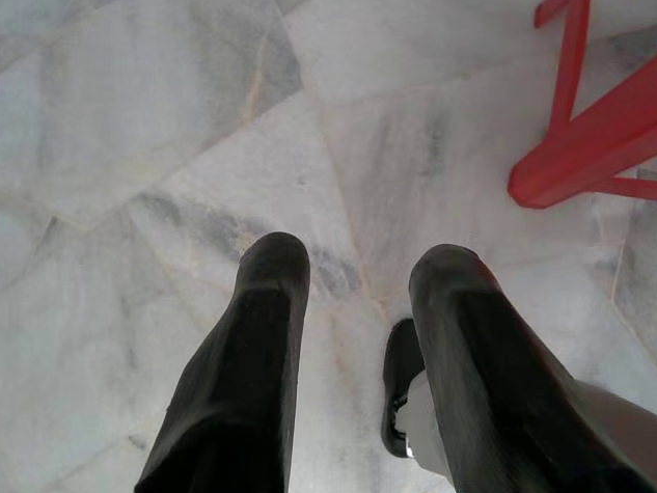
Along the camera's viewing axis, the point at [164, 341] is 67.2 centimeters out.
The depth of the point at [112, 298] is 68.6 centimeters.
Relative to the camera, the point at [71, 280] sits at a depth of 69.5 centimeters.
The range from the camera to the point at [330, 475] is 62.9 centimeters.
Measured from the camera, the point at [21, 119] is 73.2 centimeters away.
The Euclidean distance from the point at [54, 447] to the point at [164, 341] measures 24.5 centimeters.
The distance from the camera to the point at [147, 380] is 66.9 centimeters.
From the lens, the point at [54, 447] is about 67.2 centimeters away.
